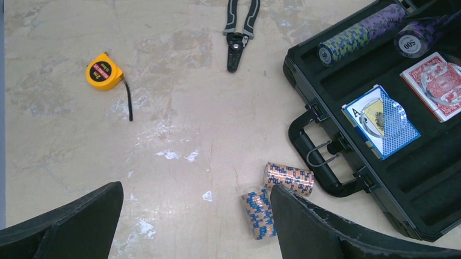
<question>Would a 200 mm advance of the TCP along its approach vector fall short of the yellow tape measure? (Y/N)</question>
<answer>Y</answer>
<question>The case sits on which side of the fingers, left or right?</question>
<answer>Right</answer>
<question>Please report the left/right offset of the yellow tape measure from the gripper.</question>
<answer>Left 177 mm</answer>
